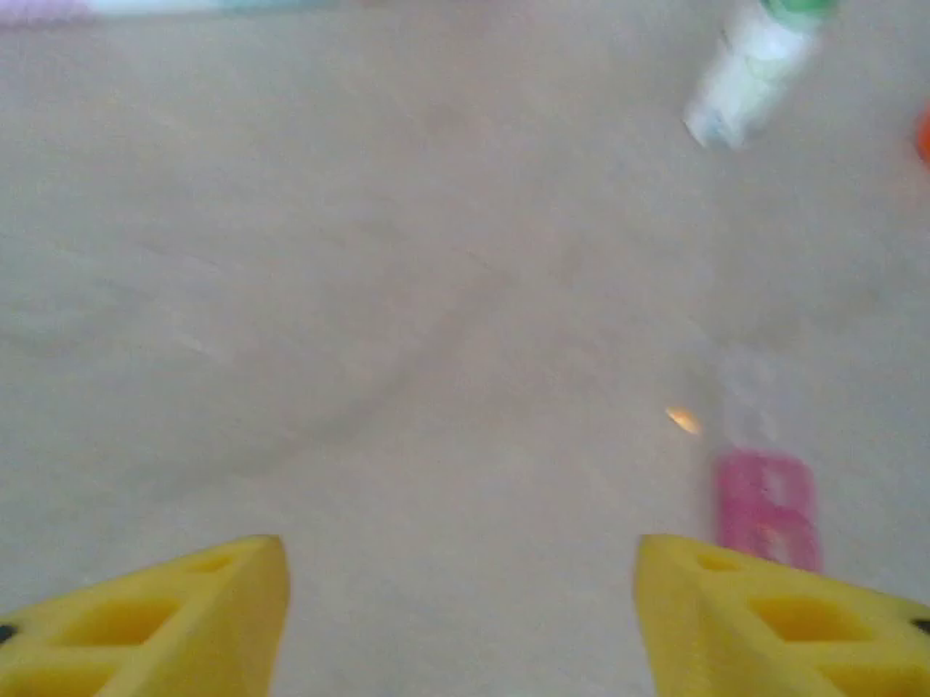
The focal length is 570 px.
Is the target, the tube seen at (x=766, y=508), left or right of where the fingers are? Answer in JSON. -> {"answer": "right"}
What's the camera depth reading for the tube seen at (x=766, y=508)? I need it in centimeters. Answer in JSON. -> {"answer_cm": 28.7}
